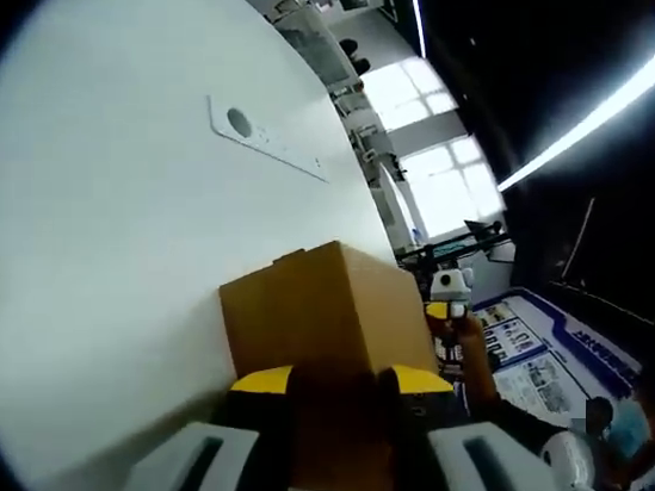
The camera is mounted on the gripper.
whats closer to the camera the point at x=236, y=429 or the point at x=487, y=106 the point at x=236, y=429
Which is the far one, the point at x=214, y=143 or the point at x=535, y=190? the point at x=535, y=190
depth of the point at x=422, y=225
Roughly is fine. 4.7 metres
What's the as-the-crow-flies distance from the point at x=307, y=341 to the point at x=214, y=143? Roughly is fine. 0.2 metres
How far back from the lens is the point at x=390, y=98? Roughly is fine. 4.6 metres
